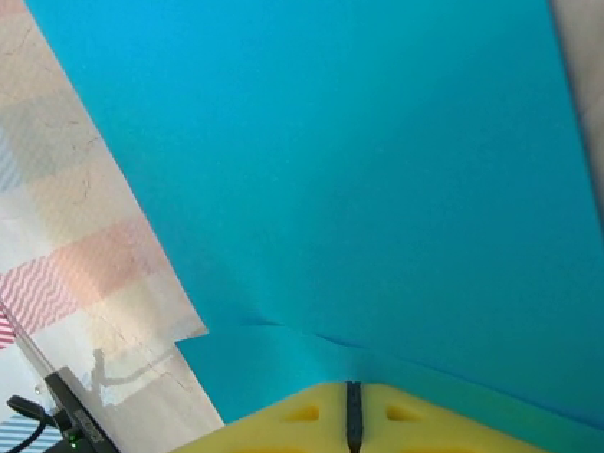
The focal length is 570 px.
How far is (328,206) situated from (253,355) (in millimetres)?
53

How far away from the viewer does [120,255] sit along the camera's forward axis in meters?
0.178

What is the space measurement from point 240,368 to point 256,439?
5.6 centimetres

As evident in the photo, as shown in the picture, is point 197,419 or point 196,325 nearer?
point 196,325

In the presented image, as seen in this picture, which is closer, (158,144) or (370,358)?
(370,358)

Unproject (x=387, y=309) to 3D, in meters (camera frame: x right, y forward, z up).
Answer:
(0.012, 0.078, -0.011)

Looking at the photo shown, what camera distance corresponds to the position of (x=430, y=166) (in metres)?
0.060

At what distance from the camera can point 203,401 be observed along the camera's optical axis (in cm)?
17.6

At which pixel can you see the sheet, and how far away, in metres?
(327, 98), 0.068 metres

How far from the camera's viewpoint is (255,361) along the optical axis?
0.120 meters

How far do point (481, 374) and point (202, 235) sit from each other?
6.3cm

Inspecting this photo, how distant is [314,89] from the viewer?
69mm

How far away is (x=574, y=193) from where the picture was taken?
0.048 meters

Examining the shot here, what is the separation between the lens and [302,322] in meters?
0.098

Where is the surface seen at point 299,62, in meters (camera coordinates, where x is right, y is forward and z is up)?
(0.000, 0.069, 0.020)

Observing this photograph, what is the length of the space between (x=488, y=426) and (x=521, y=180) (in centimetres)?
3.7

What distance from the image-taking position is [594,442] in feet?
0.195

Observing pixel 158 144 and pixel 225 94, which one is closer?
pixel 225 94
